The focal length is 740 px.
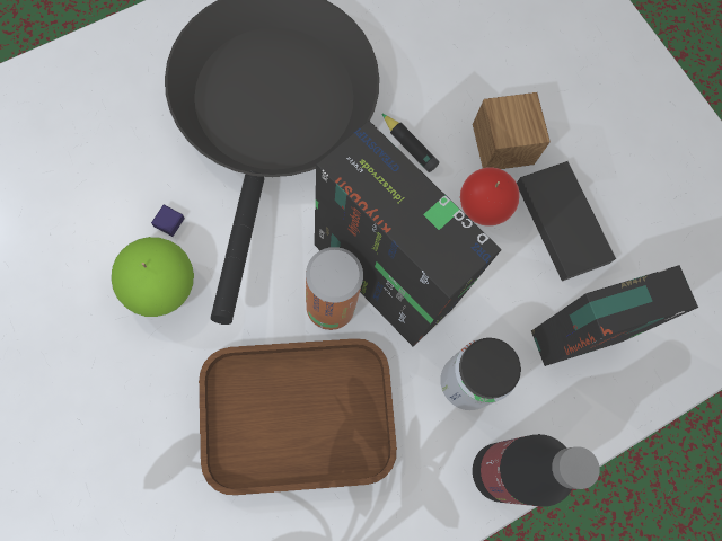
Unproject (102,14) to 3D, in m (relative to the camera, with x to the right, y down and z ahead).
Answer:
(-0.652, -0.646, 1.846)

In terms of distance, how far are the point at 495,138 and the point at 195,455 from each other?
46.2 cm

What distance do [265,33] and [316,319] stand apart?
1.198 feet

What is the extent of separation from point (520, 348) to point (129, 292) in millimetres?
415

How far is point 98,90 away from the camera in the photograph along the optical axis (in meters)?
0.856

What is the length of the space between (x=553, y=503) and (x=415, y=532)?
17.6cm

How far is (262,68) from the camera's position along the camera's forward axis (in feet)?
2.867

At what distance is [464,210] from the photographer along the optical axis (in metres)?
0.816

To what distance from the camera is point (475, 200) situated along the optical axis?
795 mm

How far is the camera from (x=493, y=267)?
2.718 ft

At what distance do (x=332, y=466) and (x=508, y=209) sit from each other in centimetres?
32.8

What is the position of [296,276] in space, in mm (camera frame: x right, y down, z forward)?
(-71, 7, 810)

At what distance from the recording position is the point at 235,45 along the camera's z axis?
88.0 cm

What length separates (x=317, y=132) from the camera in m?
0.855

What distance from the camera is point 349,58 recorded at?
2.864 feet

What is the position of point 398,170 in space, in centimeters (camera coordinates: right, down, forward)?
(3.1, -8.3, 61.5)

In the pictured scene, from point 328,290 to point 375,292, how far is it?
0.323 feet

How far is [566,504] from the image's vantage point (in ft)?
5.223
